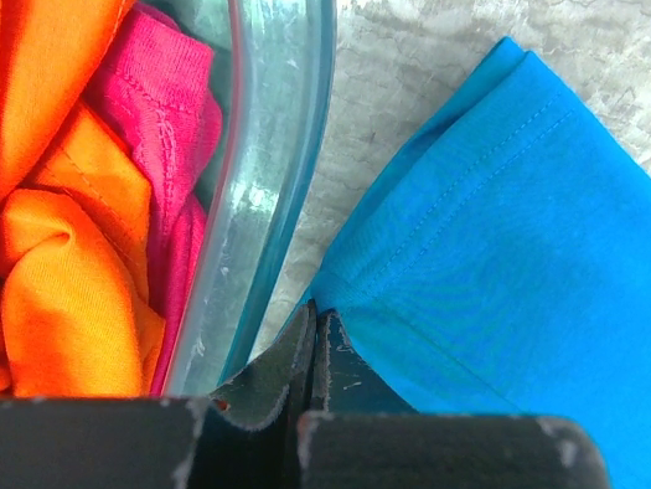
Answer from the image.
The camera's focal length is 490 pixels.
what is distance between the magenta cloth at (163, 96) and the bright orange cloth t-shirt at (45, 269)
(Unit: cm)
Straight line: 5.3 centimetres.

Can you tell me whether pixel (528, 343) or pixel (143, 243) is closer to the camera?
Pixel (143, 243), by the look of it.

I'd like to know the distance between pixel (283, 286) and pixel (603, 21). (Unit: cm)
Best guess: 13.2 centimetres.

